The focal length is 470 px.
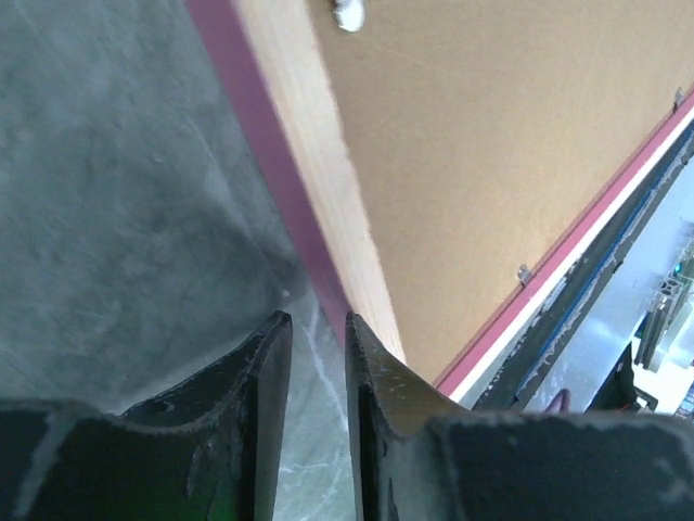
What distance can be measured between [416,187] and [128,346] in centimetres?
10.3

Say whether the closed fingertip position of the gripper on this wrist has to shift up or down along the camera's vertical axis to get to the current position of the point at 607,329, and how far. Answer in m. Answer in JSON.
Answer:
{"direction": "down", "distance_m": 0.068}

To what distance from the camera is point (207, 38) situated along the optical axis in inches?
3.86

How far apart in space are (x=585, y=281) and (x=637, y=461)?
1.378 ft

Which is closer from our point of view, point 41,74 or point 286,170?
point 41,74

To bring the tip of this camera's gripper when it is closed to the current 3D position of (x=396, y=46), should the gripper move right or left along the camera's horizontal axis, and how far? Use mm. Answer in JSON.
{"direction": "right", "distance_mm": 23}

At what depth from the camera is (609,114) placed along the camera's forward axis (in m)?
0.260

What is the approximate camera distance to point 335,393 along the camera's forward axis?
200mm

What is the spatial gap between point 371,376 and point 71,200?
7.1cm

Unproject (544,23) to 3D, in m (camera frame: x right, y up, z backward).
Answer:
(0.074, 0.089, -0.176)

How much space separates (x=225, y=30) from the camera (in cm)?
9.4

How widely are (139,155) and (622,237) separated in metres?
0.440

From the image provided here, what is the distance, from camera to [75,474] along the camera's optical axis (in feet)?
0.117

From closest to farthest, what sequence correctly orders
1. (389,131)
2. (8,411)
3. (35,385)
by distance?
(8,411) → (35,385) → (389,131)

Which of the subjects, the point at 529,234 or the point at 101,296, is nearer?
the point at 101,296

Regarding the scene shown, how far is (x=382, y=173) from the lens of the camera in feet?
0.482

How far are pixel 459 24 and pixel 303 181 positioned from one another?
3.00 inches

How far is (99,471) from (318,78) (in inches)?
3.51

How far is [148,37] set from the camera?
0.301 feet

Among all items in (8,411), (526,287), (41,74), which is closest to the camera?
(8,411)

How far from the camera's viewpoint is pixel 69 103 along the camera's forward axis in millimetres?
87

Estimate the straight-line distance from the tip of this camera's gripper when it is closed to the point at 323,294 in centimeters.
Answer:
1.1

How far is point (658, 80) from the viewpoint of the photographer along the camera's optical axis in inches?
11.59

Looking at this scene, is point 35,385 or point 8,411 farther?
point 35,385

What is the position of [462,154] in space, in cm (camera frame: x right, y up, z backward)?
(4.3, 3.9, -17.5)

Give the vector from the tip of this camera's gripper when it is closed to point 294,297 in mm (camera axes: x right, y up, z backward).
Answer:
(-8, 6, -7)

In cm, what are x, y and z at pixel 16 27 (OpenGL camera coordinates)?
(-5.6, 3.9, -7.7)
